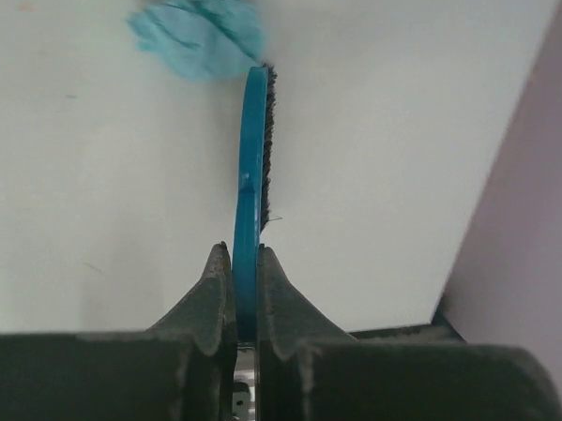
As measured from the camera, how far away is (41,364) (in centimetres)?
3.1

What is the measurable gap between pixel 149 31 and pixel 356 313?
26.6cm

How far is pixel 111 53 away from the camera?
19.8 cm

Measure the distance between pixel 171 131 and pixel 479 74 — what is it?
20.1cm

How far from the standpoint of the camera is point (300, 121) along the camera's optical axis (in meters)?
0.248

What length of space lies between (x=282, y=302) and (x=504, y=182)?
301mm

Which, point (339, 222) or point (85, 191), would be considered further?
point (339, 222)

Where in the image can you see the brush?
[253,160]

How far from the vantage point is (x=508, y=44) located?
0.266m

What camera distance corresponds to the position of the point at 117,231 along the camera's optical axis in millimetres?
246

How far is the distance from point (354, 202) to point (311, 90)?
0.089 metres

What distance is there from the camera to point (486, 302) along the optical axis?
0.381 meters

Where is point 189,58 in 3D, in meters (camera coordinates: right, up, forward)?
(-0.046, 0.076, 0.199)

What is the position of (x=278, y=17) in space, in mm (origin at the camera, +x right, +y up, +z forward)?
(-2, 103, 215)

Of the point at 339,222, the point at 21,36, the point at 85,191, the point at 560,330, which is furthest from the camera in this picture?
the point at 560,330

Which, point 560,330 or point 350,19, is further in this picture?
point 560,330

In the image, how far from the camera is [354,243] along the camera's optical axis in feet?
1.012

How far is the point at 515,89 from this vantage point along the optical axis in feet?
0.933
